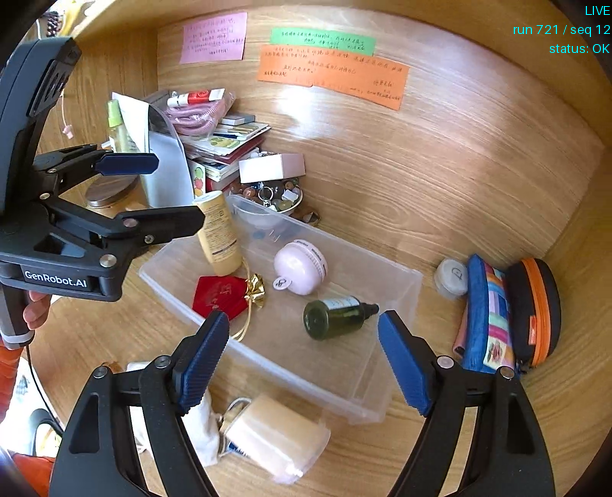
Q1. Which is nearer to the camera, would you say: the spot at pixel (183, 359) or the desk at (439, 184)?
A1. spot at pixel (183, 359)

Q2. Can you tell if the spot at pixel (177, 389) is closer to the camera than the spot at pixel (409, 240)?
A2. Yes.

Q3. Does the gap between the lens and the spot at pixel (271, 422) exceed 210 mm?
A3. No.

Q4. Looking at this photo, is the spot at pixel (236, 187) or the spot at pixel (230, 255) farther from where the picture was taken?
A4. spot at pixel (236, 187)

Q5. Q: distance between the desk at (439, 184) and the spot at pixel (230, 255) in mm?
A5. 294

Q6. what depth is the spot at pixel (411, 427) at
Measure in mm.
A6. 185

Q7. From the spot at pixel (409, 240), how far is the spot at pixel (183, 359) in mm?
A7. 359

